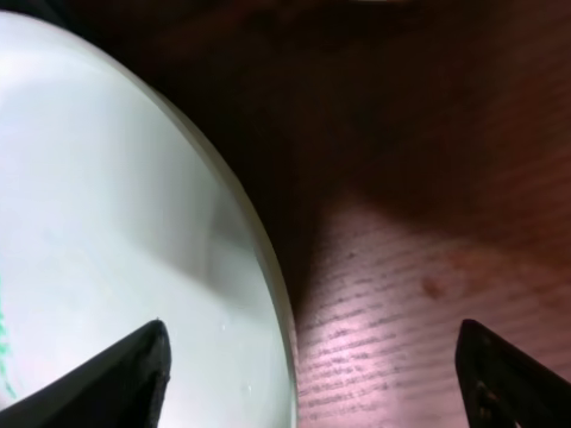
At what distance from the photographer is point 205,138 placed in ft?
0.45

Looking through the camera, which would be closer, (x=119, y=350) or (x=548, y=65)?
(x=119, y=350)

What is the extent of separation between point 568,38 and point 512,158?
36 mm

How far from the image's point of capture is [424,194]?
122 mm

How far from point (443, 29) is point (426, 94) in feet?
0.06

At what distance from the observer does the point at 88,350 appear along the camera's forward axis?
0.539 feet

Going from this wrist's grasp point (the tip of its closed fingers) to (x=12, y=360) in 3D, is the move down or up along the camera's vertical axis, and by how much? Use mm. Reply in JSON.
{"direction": "down", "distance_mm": 30}

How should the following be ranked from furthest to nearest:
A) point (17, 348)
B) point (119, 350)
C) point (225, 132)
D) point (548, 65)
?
point (17, 348), point (225, 132), point (548, 65), point (119, 350)

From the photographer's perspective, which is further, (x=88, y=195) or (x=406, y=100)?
(x=88, y=195)

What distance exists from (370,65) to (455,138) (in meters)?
0.04

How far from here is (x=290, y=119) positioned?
0.422 feet

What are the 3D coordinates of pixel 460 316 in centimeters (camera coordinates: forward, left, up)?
(12.7, -5.9, -3.5)

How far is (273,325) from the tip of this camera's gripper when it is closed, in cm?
4.5

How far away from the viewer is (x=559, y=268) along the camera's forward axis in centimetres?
11.6

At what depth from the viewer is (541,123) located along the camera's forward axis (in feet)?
0.36

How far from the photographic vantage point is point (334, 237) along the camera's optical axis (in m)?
0.13

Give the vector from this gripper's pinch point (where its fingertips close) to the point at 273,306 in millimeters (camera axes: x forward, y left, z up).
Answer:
(39, 9, 3)

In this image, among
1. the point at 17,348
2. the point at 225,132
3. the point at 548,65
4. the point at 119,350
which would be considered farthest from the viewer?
the point at 17,348

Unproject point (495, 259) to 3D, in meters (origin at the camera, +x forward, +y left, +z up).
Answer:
(0.121, -0.068, -0.015)

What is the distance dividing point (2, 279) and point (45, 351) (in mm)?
35

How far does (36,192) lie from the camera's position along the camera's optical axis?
0.503 feet

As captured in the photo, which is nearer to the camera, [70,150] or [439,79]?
[439,79]

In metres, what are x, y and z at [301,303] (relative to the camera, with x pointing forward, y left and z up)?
(0.141, -0.006, -0.033)

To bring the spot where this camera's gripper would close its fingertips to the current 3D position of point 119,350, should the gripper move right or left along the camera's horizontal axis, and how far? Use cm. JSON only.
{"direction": "left", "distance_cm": 3.8}

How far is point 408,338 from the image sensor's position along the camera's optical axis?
0.438ft

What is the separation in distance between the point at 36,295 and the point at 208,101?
11.0cm

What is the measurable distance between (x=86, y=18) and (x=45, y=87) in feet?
0.09
